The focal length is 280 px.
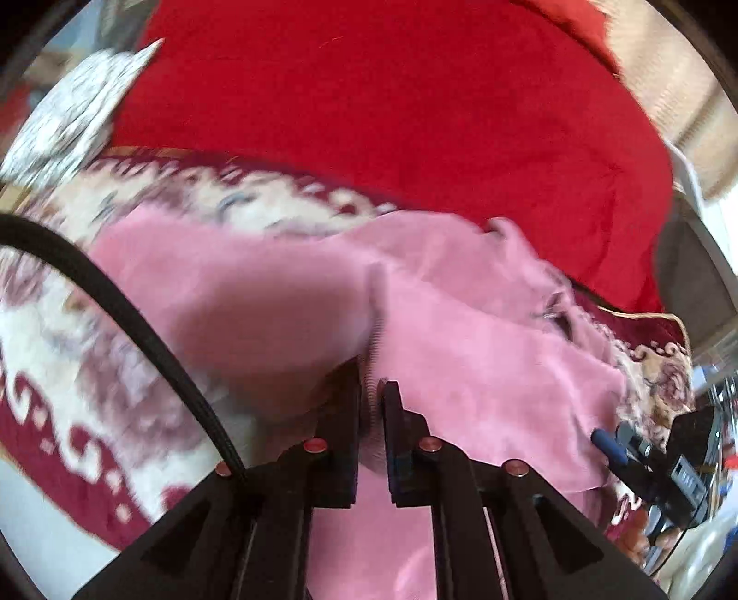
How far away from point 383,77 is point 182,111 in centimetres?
30.8

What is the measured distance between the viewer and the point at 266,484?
0.209ft

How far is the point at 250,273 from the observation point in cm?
15.1

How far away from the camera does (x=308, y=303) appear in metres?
0.153

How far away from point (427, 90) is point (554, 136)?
239 millimetres

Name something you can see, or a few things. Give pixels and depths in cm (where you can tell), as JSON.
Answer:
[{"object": "large pink corduroy garment", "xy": [461, 333], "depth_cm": 18.4}, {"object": "black cable", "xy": [139, 323]}, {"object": "floral bedcover", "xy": [69, 369]}, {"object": "grey patterned cloth", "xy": [79, 106]}, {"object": "red blanket", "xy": [392, 116], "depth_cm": 32.2}]

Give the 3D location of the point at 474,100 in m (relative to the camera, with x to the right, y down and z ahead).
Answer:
(0.165, -0.332, 0.316)

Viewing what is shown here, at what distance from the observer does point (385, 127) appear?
32.7 centimetres

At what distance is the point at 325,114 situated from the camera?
312 millimetres

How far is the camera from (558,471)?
0.535 feet

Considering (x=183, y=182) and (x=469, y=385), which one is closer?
(x=469, y=385)

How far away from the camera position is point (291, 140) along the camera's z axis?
1.045ft

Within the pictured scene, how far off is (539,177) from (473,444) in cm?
43.4

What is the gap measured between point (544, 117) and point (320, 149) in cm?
38.3

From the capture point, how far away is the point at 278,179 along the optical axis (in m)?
0.276

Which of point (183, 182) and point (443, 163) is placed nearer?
point (183, 182)

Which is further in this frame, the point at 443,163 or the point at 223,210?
the point at 443,163

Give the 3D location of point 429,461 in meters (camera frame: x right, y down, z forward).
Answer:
(0.018, 0.041, 0.072)
